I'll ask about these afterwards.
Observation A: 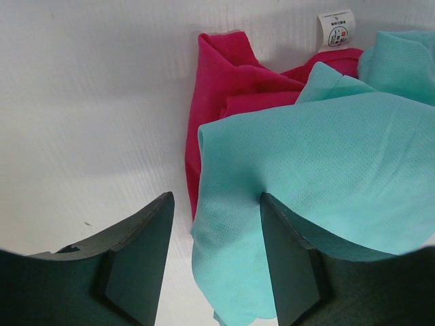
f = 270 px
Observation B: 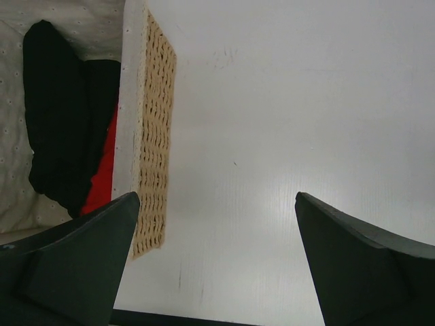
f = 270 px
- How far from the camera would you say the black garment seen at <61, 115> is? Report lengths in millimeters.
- About 419 mm from the camera.
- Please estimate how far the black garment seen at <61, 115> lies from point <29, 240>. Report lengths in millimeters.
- Looks like 402 mm.
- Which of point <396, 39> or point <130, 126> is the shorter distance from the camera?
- Point <130, 126> is nearer the lens.
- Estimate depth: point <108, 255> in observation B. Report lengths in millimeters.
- The camera is 110 mm from point <108, 255> in observation B.
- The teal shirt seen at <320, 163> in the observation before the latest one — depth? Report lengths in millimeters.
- Close to 141 mm.
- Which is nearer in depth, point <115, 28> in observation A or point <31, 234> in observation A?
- That would be point <115, 28> in observation A.
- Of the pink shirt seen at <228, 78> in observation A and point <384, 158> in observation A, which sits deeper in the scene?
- The pink shirt seen at <228, 78> in observation A is farther.
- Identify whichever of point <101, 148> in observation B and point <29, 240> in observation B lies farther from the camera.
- It would be point <101, 148> in observation B.
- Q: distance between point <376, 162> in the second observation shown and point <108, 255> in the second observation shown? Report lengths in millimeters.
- ~457 mm
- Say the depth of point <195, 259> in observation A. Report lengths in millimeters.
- I'd say 169 mm.
